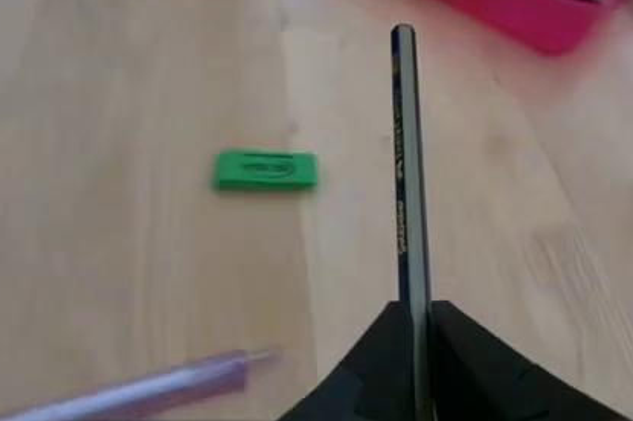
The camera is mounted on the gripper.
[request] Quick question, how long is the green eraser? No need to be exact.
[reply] Around 5 cm
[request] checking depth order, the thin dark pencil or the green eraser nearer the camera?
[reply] The thin dark pencil
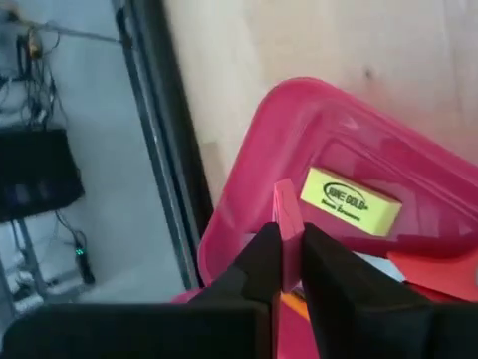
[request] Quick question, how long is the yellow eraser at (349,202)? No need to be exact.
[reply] Around 5 cm
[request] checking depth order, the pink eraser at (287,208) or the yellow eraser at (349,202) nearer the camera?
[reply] The pink eraser
